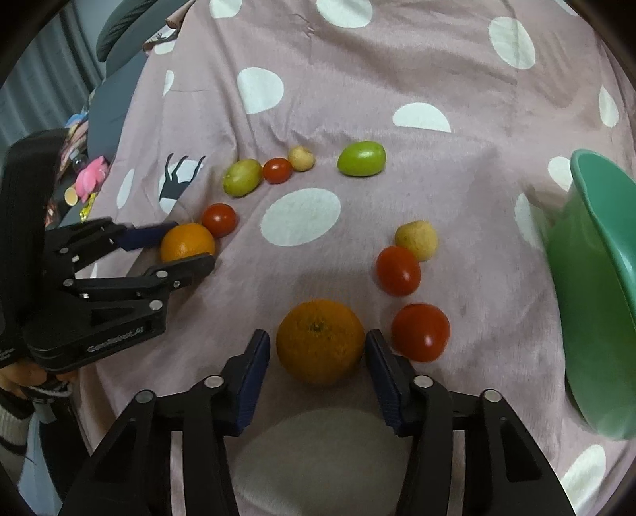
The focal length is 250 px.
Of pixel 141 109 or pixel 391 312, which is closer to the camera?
pixel 391 312

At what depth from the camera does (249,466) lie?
7.8cm

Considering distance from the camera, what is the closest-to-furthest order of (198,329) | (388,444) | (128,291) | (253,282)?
(388,444) < (128,291) < (198,329) < (253,282)

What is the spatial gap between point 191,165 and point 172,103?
0.369 feet

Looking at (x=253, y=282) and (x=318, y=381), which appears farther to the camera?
(x=253, y=282)

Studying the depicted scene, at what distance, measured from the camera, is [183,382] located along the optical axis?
111 millimetres

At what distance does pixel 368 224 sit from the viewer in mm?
177

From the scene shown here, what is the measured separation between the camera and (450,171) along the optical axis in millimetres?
175

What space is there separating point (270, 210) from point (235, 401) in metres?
0.174

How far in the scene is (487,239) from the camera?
4.90 inches

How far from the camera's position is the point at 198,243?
0.170 metres

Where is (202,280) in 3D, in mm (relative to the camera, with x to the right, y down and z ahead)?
(-90, 9, 178)

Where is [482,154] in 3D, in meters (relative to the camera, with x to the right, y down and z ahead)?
(0.148, -0.102, 0.163)

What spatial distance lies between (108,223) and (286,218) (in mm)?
159

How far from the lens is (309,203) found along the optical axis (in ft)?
0.680

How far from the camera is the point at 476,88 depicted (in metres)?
0.176

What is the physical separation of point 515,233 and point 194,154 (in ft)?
1.059

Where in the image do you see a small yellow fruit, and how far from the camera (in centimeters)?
[416,240], 13.5 centimeters

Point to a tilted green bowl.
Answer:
(592, 258)
